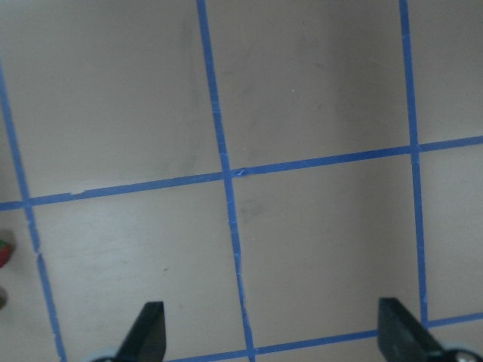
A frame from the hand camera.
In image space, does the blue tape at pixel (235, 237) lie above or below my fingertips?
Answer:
above
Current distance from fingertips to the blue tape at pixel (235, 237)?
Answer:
approx. 27.7 cm
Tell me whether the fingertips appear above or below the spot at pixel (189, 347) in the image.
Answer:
above
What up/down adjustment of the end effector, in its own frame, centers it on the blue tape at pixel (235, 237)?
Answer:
down by 4.0 cm
